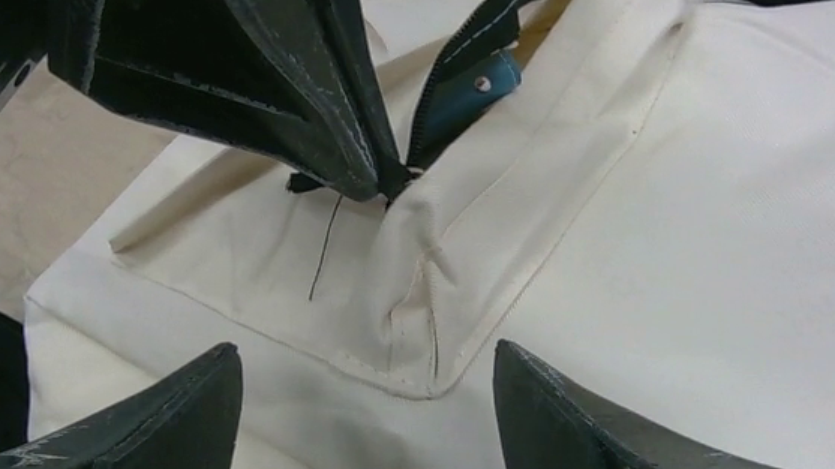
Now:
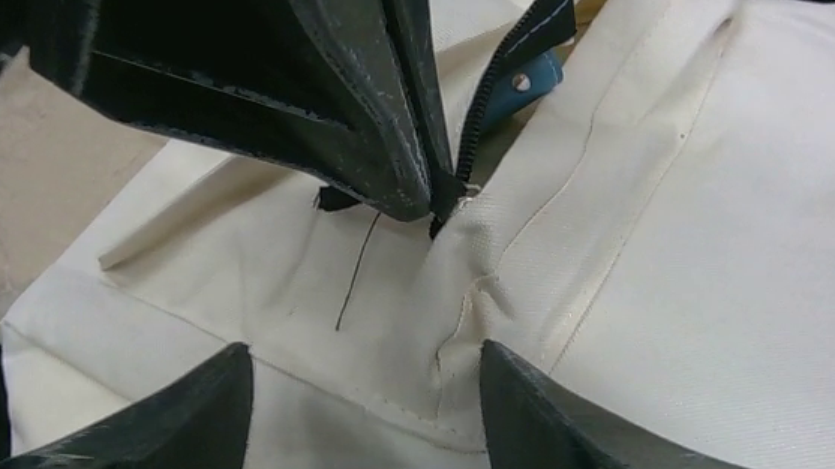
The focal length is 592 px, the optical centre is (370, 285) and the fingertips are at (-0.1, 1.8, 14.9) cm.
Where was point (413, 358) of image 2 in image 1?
[369, 319]
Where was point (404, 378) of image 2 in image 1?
[362, 336]
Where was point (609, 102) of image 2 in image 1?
[566, 102]
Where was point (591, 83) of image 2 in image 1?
[548, 84]
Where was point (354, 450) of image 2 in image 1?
[319, 400]
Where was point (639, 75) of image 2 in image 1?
[594, 77]
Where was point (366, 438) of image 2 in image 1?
[330, 389]
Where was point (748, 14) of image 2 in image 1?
[699, 18]
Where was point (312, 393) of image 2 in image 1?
[287, 353]
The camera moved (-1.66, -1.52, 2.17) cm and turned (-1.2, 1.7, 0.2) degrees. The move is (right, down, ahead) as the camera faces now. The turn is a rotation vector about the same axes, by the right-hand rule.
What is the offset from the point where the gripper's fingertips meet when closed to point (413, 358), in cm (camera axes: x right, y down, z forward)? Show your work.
In image 1: (369, 319)
Lens distortion: small
Without the rotation = (369, 319) rotated by (1.2, -1.7, -0.2) degrees = (352, 307)
Shift in x = 352 - 413 = -61 px
Pixels from centre = 352 - 370 = -18 px
Depth = (focal length * move right - pixels from centre * move ahead) / shift = (592 * (-1.66) - (-18) * 2.17) / (-61) = (-982.72 - (-39.06)) / (-61) = -943.66 / (-61) = 15.5 cm
Right of the camera = (x - centre x) * depth / focal length = (413 - 370) * 15.5 / 592 = 1.1 cm
Down from the camera = (y - centre y) * depth / focal length = (358 - 285) * 15.5 / 592 = 1.9 cm
Offset = (right, down, depth) - fingertips = (1.1, 1.9, 15.5) - (-0.1, 1.8, 14.9) = (1.2, 0.1, 0.6) cm
Would the fingertips close on that exact spot? yes
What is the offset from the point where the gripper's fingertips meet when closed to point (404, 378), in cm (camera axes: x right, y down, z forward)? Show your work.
In image 1: (362, 336)
Lens distortion: small
Without the rotation = (362, 336) rotated by (1.2, -1.7, -0.2) degrees = (345, 324)
Shift in x = 345 - 404 = -59 px
Pixels from centre = 345 - 370 = -25 px
Depth = (focal length * move right - pixels from centre * move ahead) / shift = (592 * (-1.66) - (-25) * 2.17) / (-59) = (-982.72 - (-54.25)) / (-59) = -928.47 / (-59) = 15.7 cm
Right of the camera = (x - centre x) * depth / focal length = (404 - 370) * 15.7 / 592 = 0.9 cm
Down from the camera = (y - centre y) * depth / focal length = (378 - 285) * 15.7 / 592 = 2.5 cm
Offset = (right, down, depth) - fingertips = (0.9, 2.5, 15.7) - (-0.1, 1.8, 14.9) = (1.0, 0.7, 0.8) cm
Would the fingertips close on that exact spot? maybe
